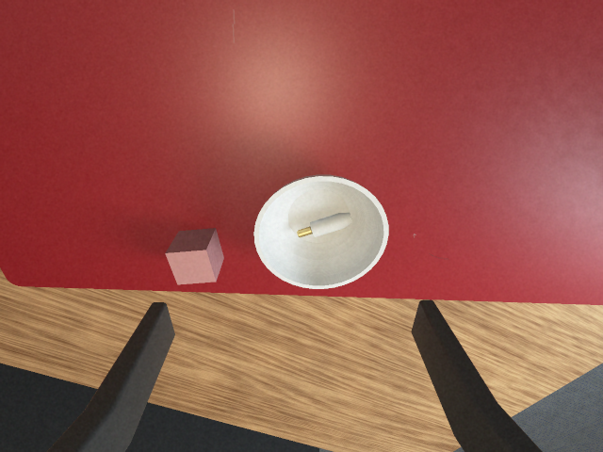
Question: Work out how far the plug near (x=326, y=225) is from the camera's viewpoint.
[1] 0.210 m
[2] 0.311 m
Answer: [1]

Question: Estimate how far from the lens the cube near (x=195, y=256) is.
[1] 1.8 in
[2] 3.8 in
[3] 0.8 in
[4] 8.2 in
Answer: [4]

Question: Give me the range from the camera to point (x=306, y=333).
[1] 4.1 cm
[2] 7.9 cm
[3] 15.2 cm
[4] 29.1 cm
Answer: [4]

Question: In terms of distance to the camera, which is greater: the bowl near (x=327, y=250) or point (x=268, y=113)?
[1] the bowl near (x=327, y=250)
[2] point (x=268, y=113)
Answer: [1]

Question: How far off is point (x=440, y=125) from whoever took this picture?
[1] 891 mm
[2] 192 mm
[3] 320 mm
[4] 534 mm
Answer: [2]

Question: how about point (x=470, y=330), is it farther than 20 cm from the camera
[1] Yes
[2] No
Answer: [1]

